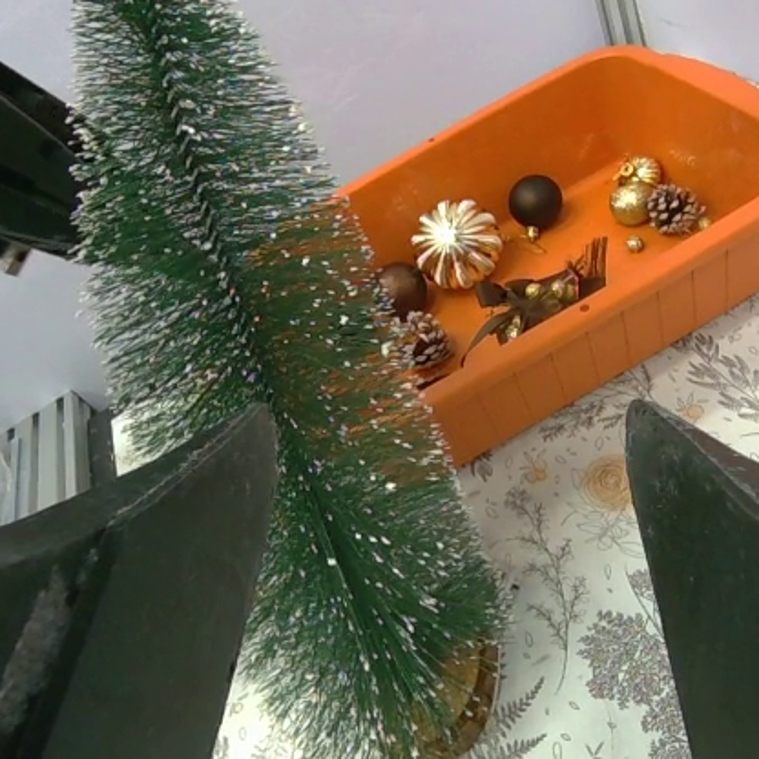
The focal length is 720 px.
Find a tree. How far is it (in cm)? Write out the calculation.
Position in the image: (236, 294)
Endpoints: (110, 377), (372, 276)
Size in pixels = √((372 − 110)² + (377 − 276)²) = 281 px
Physical size ≈ 9.1 cm
Distance = focal length × physical size ÷ size in pixels = 720 × 9.1 ÷ 281 = 23.3 cm
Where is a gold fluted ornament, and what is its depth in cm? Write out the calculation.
Position in the image: (458, 239)
Endpoints: (425, 215), (491, 272)
Size in pixels = √((491 − 425)² + (272 − 215)²) = 87 px
Physical size ≈ 7.2 cm
Distance = focal length × physical size ÷ size in pixels = 720 × 7.2 ÷ 87 = 59.6 cm
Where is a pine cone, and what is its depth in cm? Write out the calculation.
Position in the image: (674, 207)
Endpoints: (661, 232), (685, 189)
Size in pixels = √((685 − 661)² + (232 − 189)²) = 49 px
Physical size ≈ 3.7 cm
Distance = focal length × physical size ÷ size in pixels = 720 × 3.7 ÷ 49 = 54.4 cm
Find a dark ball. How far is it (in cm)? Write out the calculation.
Position in the image: (535, 197)
Endpoints: (509, 202), (561, 202)
Size in pixels = 561 − 509 = 52 px
Physical size ≈ 4.4 cm
Distance = focal length × physical size ÷ size in pixels = 720 × 4.4 ÷ 52 = 60.9 cm
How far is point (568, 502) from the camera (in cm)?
45.2
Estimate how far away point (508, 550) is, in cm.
44.5
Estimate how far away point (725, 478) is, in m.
0.098
